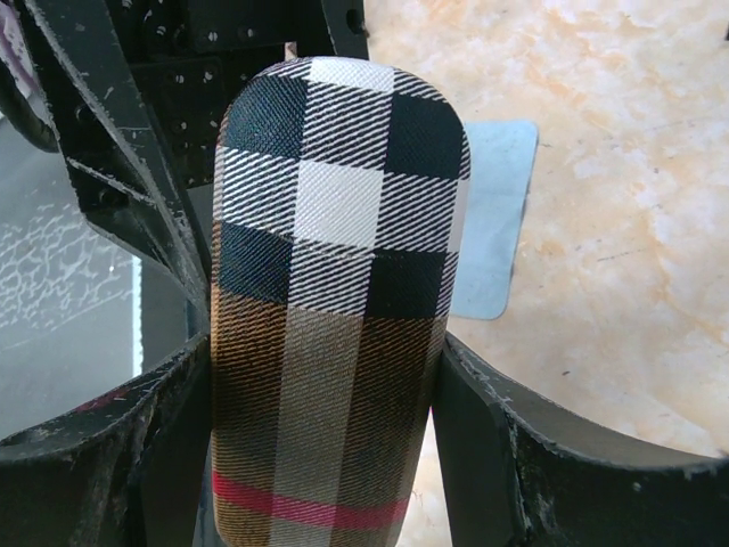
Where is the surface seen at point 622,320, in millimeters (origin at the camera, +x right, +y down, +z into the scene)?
(139, 26, 271)

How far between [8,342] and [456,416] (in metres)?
0.561

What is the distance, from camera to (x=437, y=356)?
0.414ft

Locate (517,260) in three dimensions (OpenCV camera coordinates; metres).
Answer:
(0.093, -0.008, 0.307)

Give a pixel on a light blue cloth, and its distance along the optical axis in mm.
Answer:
(500,215), 320 mm

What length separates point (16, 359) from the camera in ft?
1.599

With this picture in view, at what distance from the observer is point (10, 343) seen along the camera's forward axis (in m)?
0.500

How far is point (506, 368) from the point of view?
0.289m

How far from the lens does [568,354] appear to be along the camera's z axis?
0.277 metres

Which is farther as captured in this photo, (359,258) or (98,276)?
(98,276)

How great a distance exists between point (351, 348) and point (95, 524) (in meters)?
0.062

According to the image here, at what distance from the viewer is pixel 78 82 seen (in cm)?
12.8

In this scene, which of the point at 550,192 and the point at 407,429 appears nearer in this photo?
the point at 407,429

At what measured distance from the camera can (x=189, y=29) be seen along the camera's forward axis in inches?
6.46

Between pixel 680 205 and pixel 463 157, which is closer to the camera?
pixel 463 157

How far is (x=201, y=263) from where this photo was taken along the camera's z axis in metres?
0.133

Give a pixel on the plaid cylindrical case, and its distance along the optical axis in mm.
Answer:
(334,285), 111 mm

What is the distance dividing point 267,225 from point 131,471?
0.055m

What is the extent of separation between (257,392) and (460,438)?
0.049 meters
